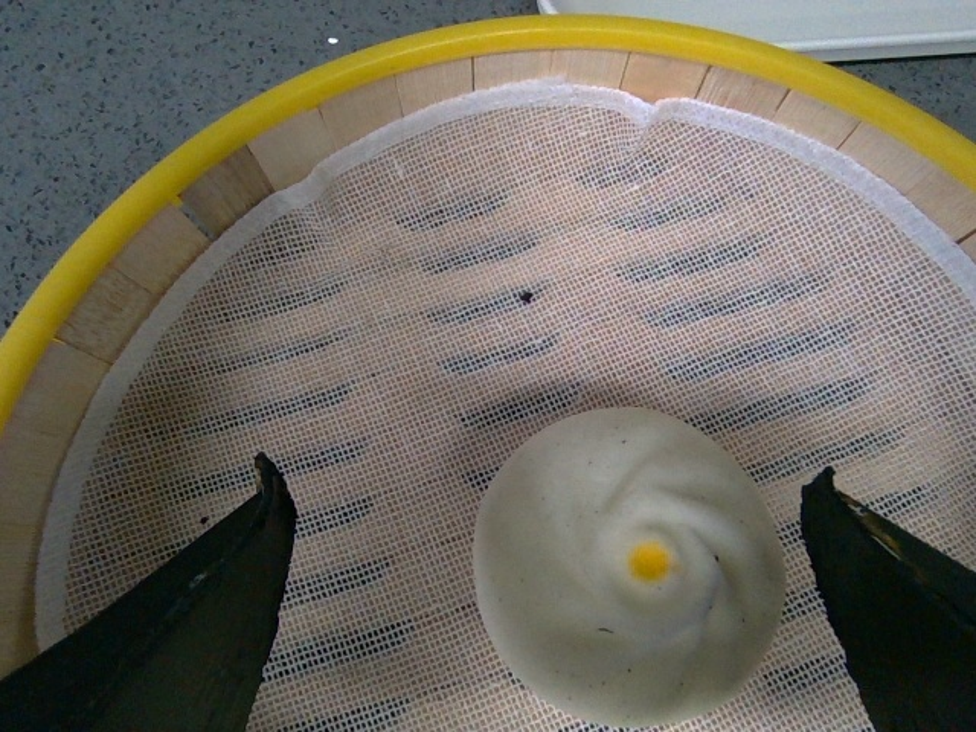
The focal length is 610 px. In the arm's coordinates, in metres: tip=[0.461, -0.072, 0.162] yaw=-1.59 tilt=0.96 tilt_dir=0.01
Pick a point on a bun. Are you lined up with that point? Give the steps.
Bun: at (629, 566)
Going straight down, the gripper lands at: (540, 503)
Gap right in the image ≈ 0.013 m
Gap up in the image ≈ -0.011 m
Image right, in the arm's axes = (cos(yaw), sin(yaw)) = (cos(-1.59), sin(-1.59)) = (-0.019, -1.000)
Image up, in the arm's axes = (-sin(yaw), cos(yaw)) = (1.000, -0.019)
Move = gap right * image right + gap up * image up = 0.013 * (-0.019, -1.000) + (-0.011) * (1.000, -0.019) = (-0.011, -0.013) m
New position = tip + move = (0.461, -0.072) + (-0.011, -0.013) = (0.450, -0.085) m
Distance to move = sqrt((-0.011)^2 + (-0.013)^2) = 0.017 m
Lined up (within 0.02 m)? 0.017 < 0.02, so yes
